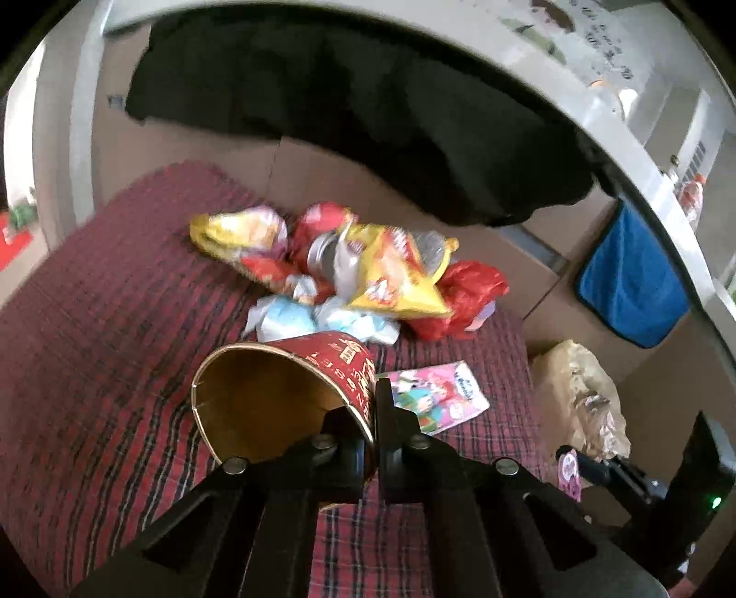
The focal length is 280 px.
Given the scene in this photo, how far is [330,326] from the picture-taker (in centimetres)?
19.8

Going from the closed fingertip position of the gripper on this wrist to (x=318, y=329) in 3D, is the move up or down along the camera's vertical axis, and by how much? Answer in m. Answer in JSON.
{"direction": "up", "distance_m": 0.021}

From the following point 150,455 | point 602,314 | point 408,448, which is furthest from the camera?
point 602,314

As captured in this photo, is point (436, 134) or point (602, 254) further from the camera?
point (602, 254)

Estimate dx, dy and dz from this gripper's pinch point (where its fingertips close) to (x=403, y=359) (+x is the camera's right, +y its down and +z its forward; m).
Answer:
(0.031, 0.010, 0.124)

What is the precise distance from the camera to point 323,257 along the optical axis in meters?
0.240

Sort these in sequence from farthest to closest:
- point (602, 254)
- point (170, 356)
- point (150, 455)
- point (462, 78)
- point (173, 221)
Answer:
1. point (602, 254)
2. point (173, 221)
3. point (462, 78)
4. point (170, 356)
5. point (150, 455)

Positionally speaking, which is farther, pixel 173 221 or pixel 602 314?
pixel 602 314

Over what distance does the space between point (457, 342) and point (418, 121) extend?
0.769 feet

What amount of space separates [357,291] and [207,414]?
0.130m

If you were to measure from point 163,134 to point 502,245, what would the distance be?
1.779 ft

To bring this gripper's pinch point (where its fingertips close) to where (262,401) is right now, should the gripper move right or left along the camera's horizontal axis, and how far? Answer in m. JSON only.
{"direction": "left", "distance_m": 0.052}

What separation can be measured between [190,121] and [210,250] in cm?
20.6

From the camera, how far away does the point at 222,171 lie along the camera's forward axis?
0.326 metres

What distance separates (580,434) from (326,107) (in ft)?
1.624

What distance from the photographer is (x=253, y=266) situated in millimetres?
211

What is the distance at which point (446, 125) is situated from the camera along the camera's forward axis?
0.222m

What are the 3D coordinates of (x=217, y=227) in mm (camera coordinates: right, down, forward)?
(-136, -75, 220)

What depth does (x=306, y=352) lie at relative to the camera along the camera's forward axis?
0.320ft

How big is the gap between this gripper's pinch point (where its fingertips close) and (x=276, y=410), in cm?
4.9

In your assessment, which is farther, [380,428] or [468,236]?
[468,236]

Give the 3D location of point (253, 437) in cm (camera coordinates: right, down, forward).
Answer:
(-5.4, 5.9, 11.5)

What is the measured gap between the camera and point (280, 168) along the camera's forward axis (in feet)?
1.070

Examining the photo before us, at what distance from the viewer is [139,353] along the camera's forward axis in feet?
0.505

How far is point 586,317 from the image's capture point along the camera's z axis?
380 millimetres

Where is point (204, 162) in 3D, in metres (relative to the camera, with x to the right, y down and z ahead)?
(-0.238, -0.216, 0.319)

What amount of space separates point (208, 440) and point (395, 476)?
8.2cm
